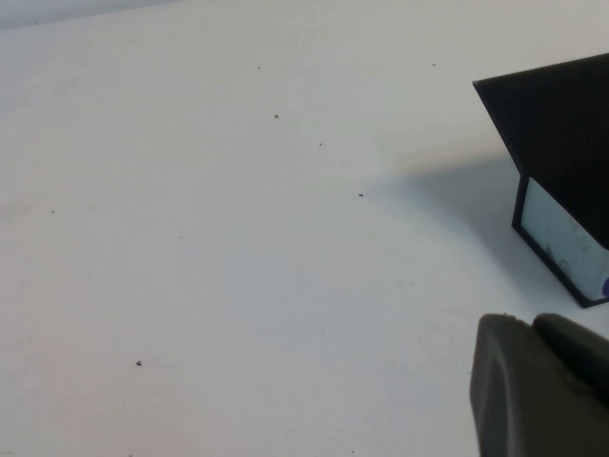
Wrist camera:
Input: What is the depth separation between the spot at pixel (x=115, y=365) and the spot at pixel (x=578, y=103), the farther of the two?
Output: about 0.044 m
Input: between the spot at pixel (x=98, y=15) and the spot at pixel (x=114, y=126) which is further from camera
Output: the spot at pixel (x=98, y=15)
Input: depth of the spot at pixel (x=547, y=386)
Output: about 0.084 m
